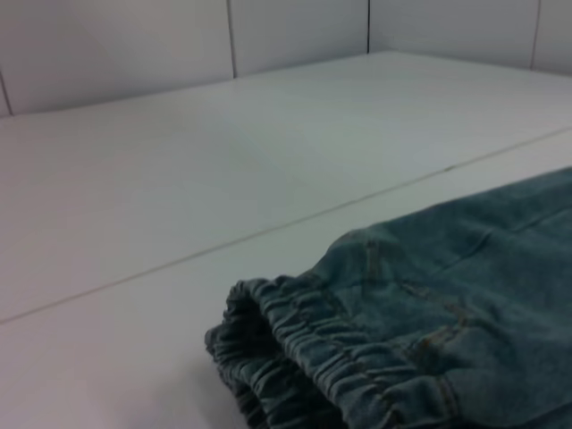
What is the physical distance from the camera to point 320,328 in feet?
0.820

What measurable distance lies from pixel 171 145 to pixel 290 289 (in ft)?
1.485

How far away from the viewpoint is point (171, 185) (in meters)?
0.560

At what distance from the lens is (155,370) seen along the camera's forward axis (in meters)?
0.311

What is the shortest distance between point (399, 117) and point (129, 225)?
42.4 cm

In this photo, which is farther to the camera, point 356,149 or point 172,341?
point 356,149

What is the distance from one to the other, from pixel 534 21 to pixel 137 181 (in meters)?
0.767

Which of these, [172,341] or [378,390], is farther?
[172,341]

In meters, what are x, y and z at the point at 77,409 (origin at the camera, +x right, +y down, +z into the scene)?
(-0.105, 0.100, 0.286)

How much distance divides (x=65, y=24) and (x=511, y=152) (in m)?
0.671

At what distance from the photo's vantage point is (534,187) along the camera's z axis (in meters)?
0.468

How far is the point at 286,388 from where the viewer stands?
9.78 inches

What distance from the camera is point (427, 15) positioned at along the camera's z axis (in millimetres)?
1109

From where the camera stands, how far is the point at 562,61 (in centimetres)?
94.2

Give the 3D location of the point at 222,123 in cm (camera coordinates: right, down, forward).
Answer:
(-8.1, -13.0, 75.9)

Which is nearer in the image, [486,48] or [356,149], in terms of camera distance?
[356,149]

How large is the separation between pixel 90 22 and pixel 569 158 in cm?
70.9

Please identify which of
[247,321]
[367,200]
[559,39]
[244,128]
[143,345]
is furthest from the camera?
[559,39]

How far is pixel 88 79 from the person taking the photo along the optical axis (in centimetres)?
89.2

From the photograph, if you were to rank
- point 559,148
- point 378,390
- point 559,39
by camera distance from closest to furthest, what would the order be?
point 378,390, point 559,148, point 559,39

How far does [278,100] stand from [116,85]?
0.277m

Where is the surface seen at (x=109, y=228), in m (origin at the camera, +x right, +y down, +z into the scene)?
(-0.149, 0.010, 0.477)

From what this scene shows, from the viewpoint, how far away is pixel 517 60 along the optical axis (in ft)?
3.284
